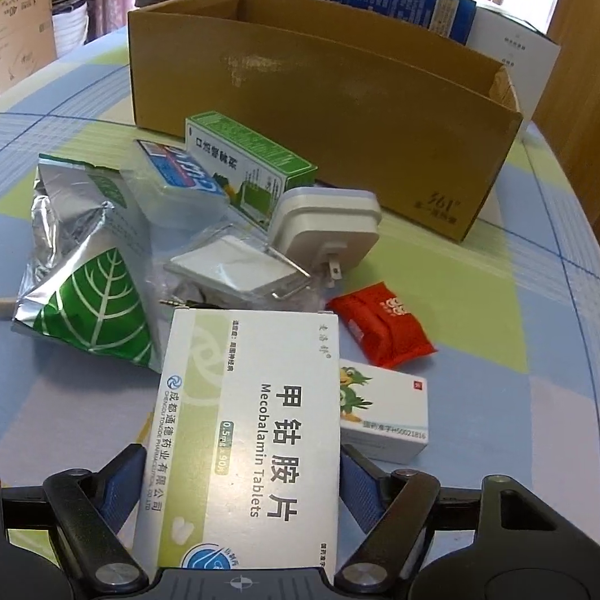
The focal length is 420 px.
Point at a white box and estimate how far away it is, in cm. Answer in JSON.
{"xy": [384, 423], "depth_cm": 18.9}
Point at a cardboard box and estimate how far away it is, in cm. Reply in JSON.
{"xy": [403, 114], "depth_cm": 25.5}
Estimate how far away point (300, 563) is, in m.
0.105
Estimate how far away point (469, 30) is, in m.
0.362
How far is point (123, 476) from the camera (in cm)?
10.4
